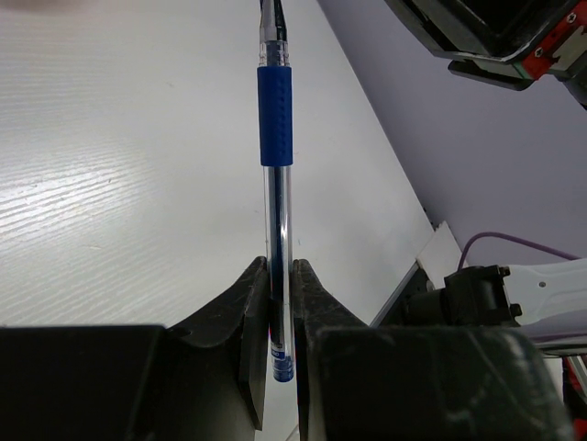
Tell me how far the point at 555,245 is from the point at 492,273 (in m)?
0.331

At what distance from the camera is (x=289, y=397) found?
337 millimetres

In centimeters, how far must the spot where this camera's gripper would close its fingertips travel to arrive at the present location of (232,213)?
22.3

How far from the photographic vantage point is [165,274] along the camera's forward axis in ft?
0.957

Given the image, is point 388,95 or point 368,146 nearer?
point 368,146

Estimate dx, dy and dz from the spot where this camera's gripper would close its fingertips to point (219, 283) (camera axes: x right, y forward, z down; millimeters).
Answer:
(-63, 175, 36)

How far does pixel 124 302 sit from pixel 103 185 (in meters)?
0.093

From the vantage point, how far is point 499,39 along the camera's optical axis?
0.101 metres

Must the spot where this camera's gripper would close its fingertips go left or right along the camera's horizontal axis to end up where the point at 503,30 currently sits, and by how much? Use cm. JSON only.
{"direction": "right", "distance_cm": 6.5}

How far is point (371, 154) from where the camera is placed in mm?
624

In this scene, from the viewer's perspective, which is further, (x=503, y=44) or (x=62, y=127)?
(x=62, y=127)

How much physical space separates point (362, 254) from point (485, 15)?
0.414 m

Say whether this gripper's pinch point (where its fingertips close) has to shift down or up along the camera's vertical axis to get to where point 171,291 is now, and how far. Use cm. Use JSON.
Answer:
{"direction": "down", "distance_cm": 3.7}

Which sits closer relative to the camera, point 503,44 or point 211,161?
point 503,44

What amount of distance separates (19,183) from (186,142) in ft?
0.480

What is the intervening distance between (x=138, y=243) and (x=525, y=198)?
662mm

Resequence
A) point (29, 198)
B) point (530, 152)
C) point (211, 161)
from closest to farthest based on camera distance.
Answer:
point (29, 198), point (211, 161), point (530, 152)

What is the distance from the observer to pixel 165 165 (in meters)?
0.325

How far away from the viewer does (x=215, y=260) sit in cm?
33.0

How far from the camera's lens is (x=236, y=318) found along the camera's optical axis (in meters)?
0.085

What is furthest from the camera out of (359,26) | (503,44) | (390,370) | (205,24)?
(359,26)

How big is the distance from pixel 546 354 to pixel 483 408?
2.734 feet

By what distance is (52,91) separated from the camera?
10.82 inches

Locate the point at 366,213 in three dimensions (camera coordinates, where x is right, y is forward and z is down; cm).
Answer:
(10.7, 54.6, -1.8)

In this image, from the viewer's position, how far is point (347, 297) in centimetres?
44.7

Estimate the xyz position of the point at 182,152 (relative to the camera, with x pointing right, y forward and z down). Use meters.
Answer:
(-0.109, 0.344, -0.071)

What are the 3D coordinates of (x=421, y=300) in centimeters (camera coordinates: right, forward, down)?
(17.5, 49.9, 10.5)
